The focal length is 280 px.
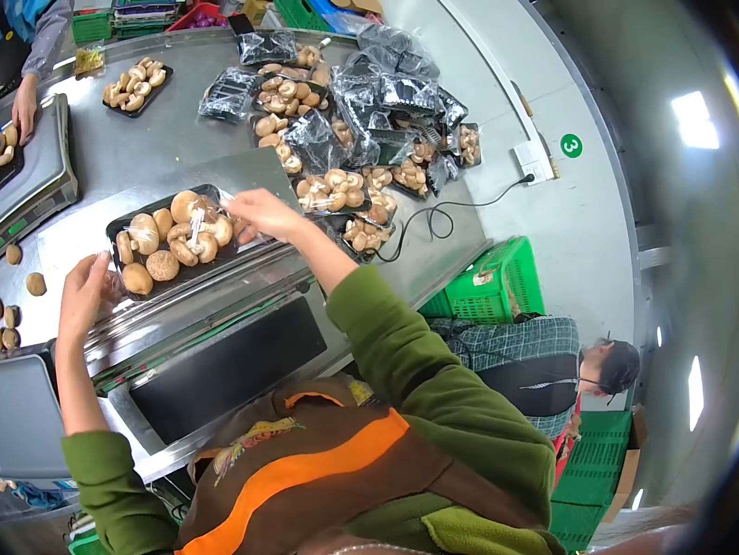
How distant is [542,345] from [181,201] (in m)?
0.87

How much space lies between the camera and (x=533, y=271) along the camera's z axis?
3.875 feet

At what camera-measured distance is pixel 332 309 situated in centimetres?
42.4

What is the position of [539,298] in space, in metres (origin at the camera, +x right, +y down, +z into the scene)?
(0.830, 0.105, 1.198)

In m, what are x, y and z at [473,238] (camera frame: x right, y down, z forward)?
(0.479, -0.173, 1.230)

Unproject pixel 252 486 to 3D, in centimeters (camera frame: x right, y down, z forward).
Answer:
(-8.7, 16.9, 16.7)

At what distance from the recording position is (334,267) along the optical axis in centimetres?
41.5

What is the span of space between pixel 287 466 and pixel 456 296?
99.2cm

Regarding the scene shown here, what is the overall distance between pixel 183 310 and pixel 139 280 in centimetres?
9.2

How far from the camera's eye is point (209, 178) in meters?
0.41

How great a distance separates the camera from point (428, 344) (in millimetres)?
336

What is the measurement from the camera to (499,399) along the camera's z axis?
0.804ft

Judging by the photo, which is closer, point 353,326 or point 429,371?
point 429,371

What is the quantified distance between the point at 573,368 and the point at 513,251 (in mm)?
514

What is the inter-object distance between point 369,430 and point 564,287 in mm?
1268

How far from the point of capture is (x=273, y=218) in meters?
0.39

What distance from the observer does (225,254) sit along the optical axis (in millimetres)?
391

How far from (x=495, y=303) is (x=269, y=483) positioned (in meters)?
0.96

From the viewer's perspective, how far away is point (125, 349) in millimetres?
291
